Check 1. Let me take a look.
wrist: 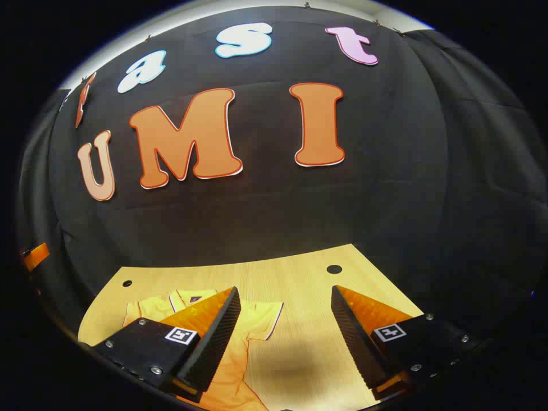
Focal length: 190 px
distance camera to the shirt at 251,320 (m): 0.388
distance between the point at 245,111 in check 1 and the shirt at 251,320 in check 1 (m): 0.667
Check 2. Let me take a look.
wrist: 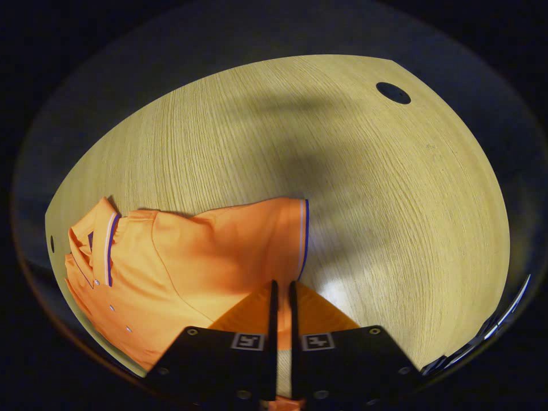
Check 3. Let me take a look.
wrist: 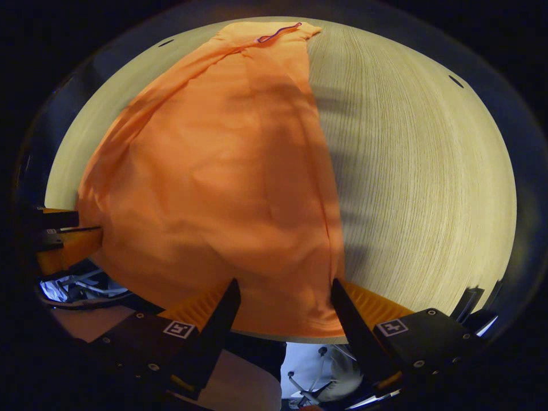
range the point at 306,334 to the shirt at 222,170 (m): 0.176
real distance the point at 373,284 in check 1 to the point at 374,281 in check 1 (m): 0.018
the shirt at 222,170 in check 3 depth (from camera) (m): 0.137
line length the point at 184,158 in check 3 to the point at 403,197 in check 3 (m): 0.195
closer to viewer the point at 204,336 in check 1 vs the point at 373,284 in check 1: point at 204,336 in check 1
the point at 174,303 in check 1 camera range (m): 0.434
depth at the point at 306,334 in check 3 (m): 0.124
